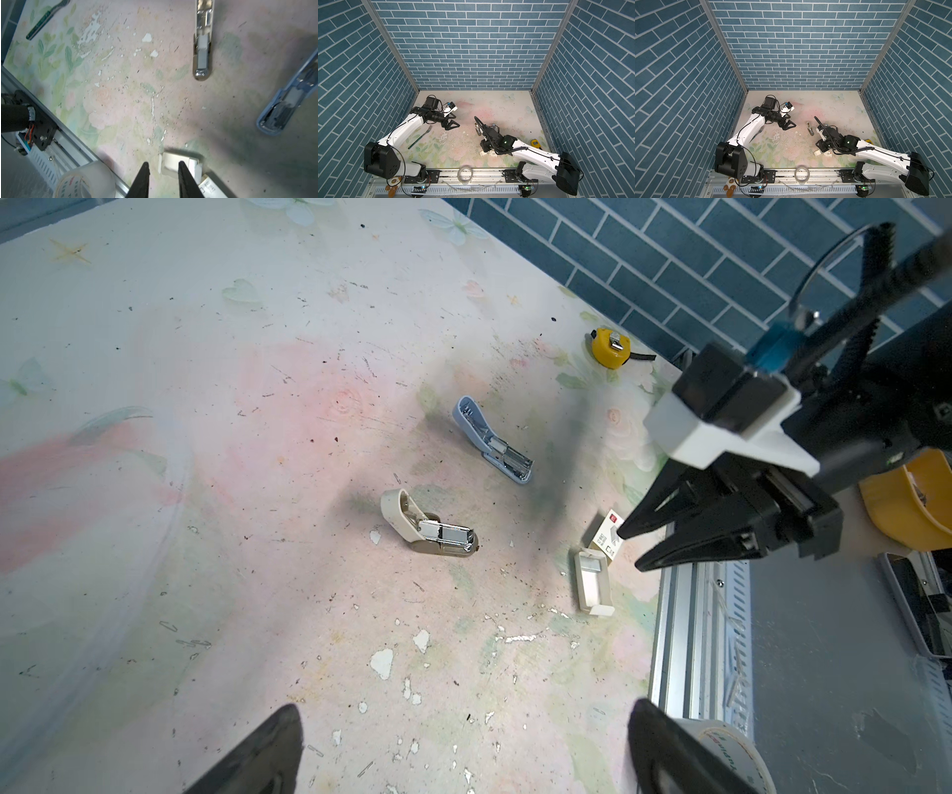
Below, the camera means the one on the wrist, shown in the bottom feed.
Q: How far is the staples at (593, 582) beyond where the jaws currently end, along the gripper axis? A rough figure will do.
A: 0.23 meters
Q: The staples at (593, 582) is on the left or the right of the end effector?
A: right
